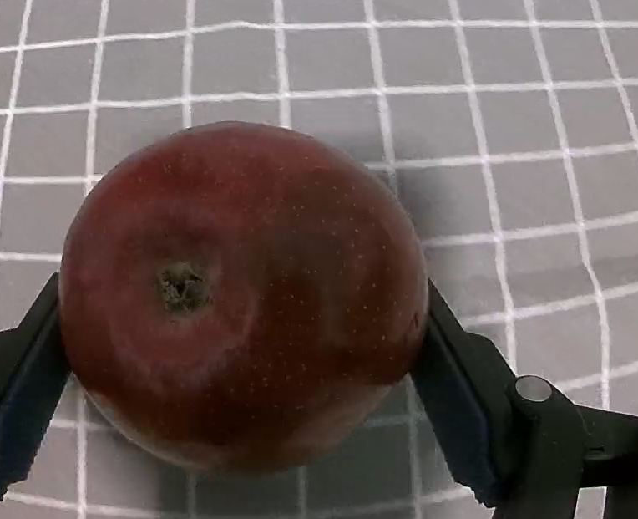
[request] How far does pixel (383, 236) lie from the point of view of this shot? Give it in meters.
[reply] 0.089 m
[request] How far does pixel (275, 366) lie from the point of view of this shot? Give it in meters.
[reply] 0.079 m
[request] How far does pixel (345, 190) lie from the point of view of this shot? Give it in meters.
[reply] 0.088 m
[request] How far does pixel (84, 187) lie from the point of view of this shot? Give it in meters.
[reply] 0.188 m
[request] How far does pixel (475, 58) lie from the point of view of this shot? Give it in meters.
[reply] 0.209 m
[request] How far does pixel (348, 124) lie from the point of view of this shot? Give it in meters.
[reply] 0.202 m
